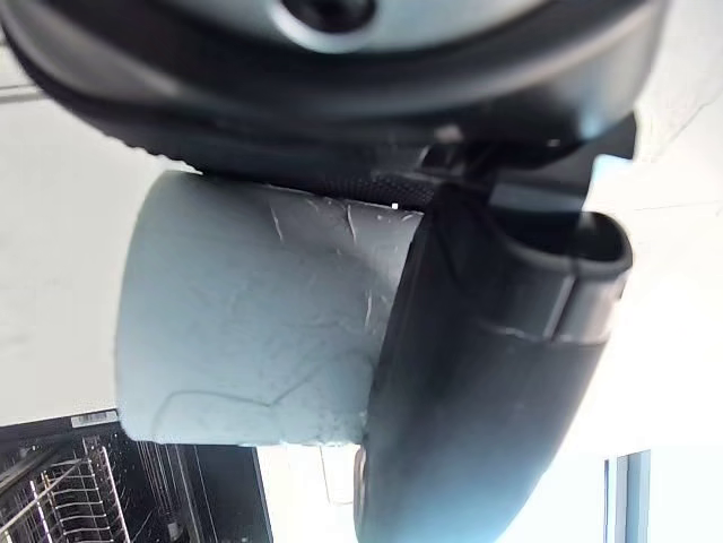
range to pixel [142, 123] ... 60 mm
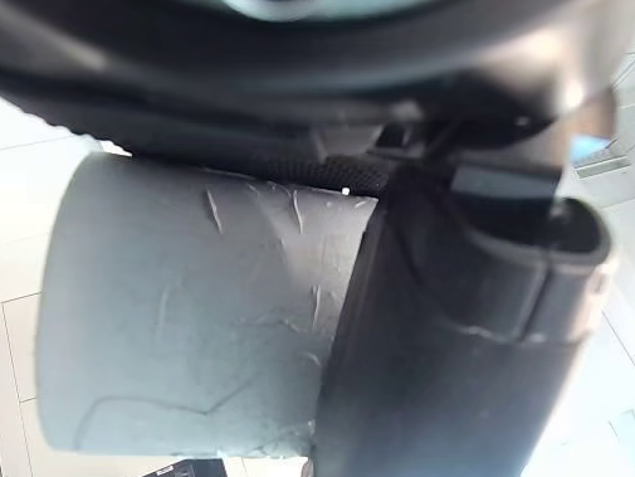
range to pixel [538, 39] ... 45 mm
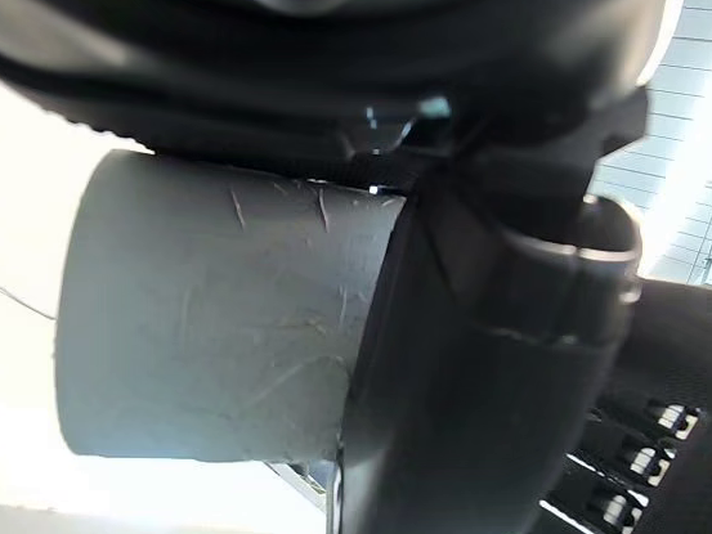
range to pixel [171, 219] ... 70 mm
